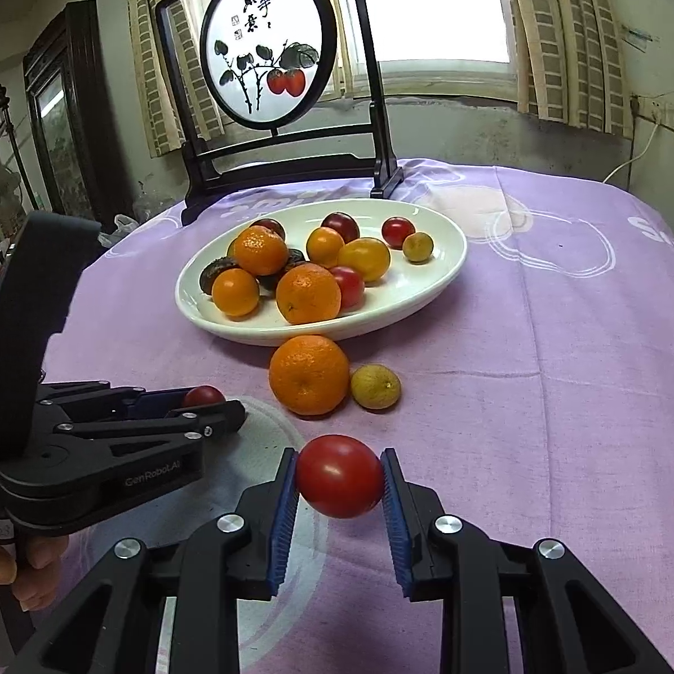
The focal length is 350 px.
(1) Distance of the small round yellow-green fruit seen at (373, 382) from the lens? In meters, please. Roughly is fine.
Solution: Looking through the camera, the small round yellow-green fruit seen at (373, 382) is about 0.18 meters away.
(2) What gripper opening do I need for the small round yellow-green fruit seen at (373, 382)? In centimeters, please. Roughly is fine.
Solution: From the image, the width of the small round yellow-green fruit seen at (373, 382) is estimated at 3 centimeters.
